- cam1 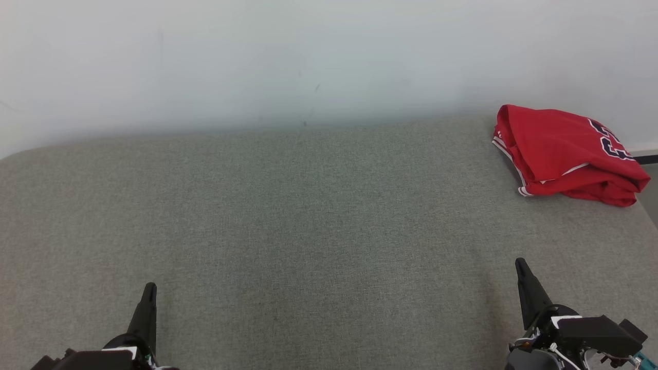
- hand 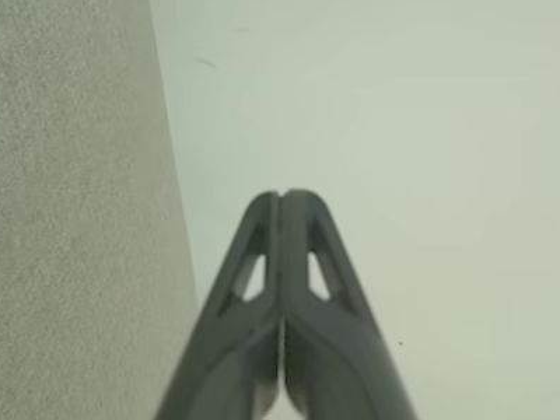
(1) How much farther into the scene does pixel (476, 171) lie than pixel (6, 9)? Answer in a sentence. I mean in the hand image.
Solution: It's 31.2 centimeters deeper.
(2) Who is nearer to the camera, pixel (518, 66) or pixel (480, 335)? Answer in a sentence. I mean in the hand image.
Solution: Pixel (518, 66) is closest.
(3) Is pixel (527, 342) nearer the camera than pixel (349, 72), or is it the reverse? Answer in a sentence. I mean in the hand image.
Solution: That would be pixel (349, 72).
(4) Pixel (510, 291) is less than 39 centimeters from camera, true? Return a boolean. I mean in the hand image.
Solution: false
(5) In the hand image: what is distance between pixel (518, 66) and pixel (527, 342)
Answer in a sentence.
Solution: I'd say 27.8 centimeters.
